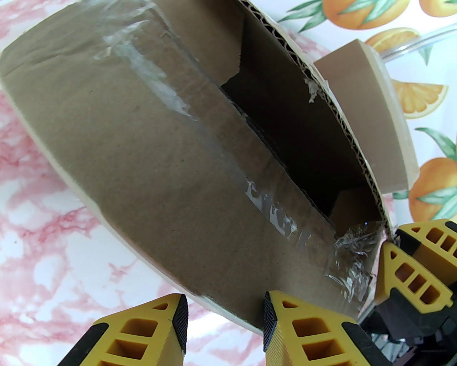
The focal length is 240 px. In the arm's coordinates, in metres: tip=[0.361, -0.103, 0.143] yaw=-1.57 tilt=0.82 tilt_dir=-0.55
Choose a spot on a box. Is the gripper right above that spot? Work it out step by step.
Box: at (180, 186)
Spot straight below the gripper: (210, 295)
Gap right in the picture: about -0.019 m
Gap up in the picture: about 0.042 m
Picture right, in the arm's axes = (cos(yaw), sin(yaw)) = (cos(-1.57), sin(-1.57)) = (0.001, -1.000)
Picture up, in the arm's axes = (-sin(yaw), cos(yaw)) = (1.000, 0.001)
Move = gap right * picture right + gap up * picture up = -0.019 * (0.001, -1.000) + 0.042 * (1.000, 0.001) = (0.042, 0.019) m
New position = tip + move = (0.361, -0.103) + (0.042, 0.019) = (0.403, -0.084) m
Length of the move = sqrt(0.042^2 + 0.019^2) = 0.046 m
Lined up (within 0.02 m)? 0.046 >= 0.02, so no
